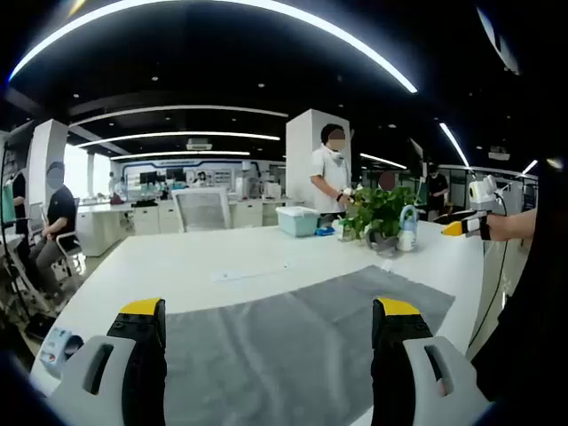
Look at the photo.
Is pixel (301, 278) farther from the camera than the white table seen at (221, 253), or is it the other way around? Looks like the white table seen at (221, 253).
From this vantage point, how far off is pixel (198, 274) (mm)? Approximately 523 mm.
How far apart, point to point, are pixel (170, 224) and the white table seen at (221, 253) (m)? Close to 2.130 m.
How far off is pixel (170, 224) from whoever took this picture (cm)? Approximately 241.3 cm.
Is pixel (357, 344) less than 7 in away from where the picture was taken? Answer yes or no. No
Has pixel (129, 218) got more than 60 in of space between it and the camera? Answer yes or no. Yes
